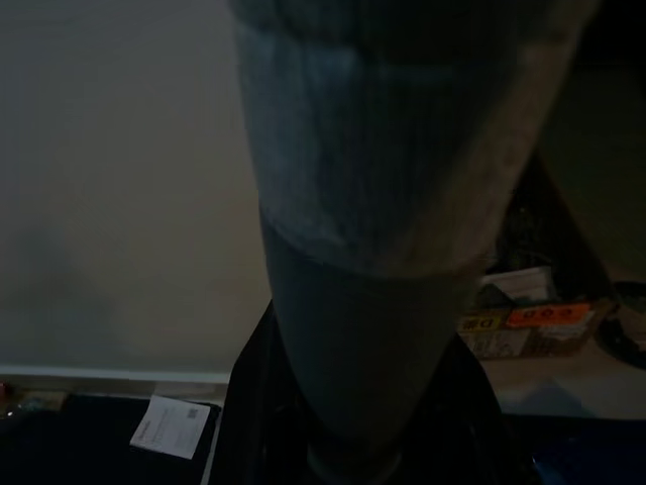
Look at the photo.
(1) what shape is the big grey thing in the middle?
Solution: it's rounded and tapered, getting narrower towards the bottom.
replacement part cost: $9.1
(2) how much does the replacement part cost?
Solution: $9.1
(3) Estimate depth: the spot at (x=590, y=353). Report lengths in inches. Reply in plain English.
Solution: 22.9 inches or so.
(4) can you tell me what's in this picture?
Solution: it's a dim, dark shot with a big grey tapered object up close in the middle, a pale surface behind it on the left, a white printed label or paper at the bottom left, and a box with an orange label on the right.
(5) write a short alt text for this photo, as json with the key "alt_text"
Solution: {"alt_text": "dimly lit close-up of a grey tapered object, with a white printed paper and a box with an orange label nearby"}
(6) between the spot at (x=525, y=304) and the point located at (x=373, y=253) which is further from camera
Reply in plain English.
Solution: The spot at (x=525, y=304), I'd say.
